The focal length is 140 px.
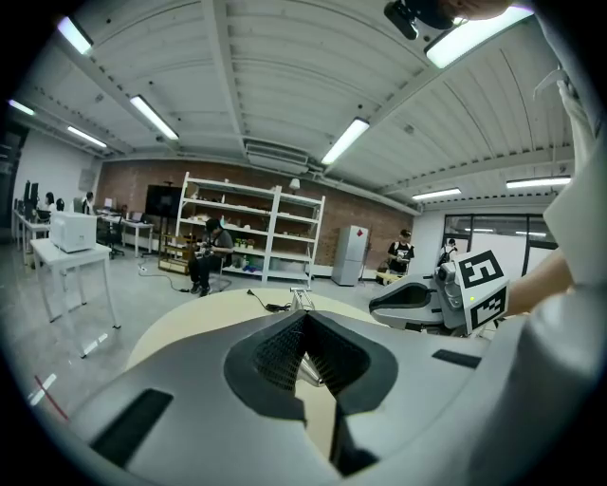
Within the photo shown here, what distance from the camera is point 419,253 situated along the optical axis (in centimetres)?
432.0

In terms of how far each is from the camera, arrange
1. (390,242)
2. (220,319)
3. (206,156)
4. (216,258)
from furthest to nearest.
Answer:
(390,242) → (206,156) → (216,258) → (220,319)

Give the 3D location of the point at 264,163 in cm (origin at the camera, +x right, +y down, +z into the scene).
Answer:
(-93.9, -176.3, 291.9)

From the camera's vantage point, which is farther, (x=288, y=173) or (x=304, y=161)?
(x=288, y=173)

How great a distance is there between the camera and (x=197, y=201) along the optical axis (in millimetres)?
2395

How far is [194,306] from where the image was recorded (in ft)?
1.62

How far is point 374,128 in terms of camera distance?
4.831ft

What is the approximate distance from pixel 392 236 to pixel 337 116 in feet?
12.94

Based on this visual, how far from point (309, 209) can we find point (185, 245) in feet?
9.63

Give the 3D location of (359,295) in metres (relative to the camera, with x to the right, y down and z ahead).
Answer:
(1.179, 1.173, 2.924)

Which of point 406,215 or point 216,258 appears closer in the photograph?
point 216,258

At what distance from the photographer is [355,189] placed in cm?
344.6

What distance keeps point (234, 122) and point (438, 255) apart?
244.58 inches

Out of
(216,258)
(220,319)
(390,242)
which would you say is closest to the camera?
(220,319)

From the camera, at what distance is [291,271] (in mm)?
3426

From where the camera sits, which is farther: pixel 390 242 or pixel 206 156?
pixel 390 242

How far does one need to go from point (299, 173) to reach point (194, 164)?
8.566 feet

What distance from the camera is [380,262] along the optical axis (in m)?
4.25

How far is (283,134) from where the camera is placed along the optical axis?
224.1cm

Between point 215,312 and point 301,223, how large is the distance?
3.10 m

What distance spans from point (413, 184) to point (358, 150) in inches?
66.58

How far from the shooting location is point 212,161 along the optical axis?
2.81 metres

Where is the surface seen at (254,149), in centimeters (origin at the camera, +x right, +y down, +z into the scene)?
(-101.4, -183.4, 246.0)
